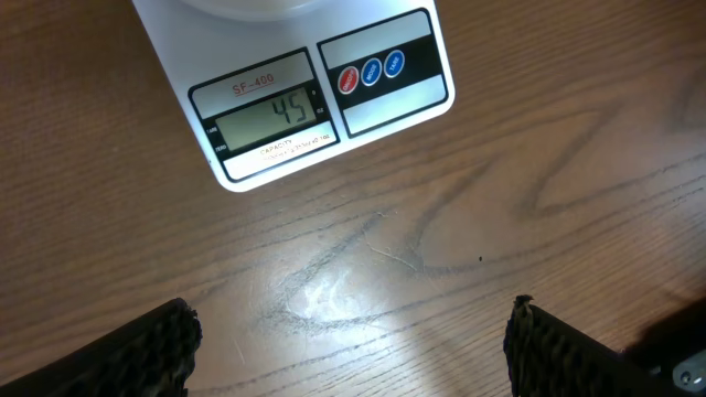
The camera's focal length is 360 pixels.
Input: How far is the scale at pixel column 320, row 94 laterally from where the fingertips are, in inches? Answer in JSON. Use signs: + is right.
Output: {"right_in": -0.7}
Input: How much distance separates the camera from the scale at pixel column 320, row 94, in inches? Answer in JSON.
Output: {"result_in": 7.9}
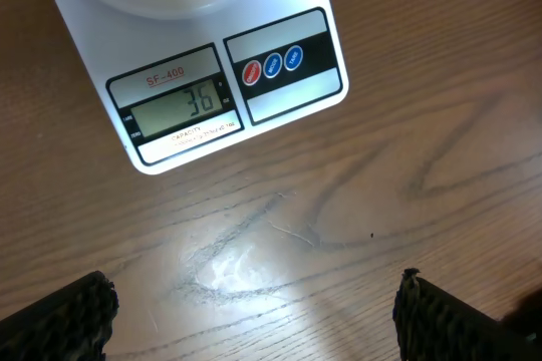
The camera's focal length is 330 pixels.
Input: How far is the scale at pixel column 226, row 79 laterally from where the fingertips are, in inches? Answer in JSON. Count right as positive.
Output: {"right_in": -0.7}
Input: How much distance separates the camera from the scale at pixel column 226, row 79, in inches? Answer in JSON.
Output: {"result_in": 7.9}
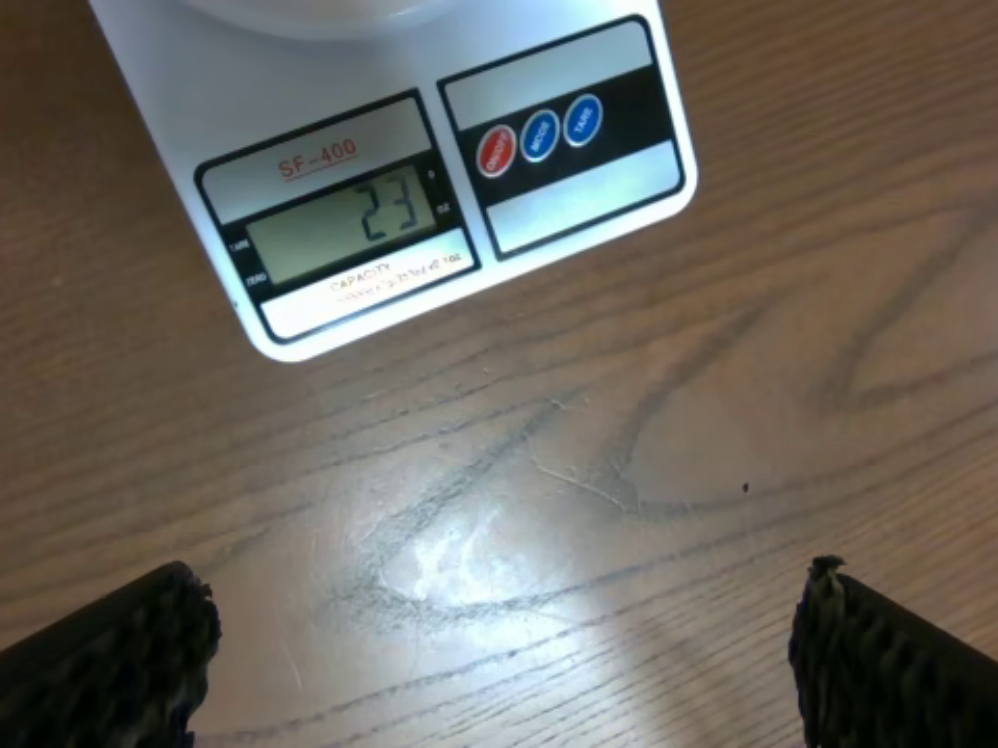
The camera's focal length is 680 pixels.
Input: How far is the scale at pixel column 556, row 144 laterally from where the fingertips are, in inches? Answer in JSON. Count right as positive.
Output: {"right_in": 0.6}
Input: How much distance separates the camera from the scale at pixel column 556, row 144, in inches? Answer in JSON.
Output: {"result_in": 8.1}
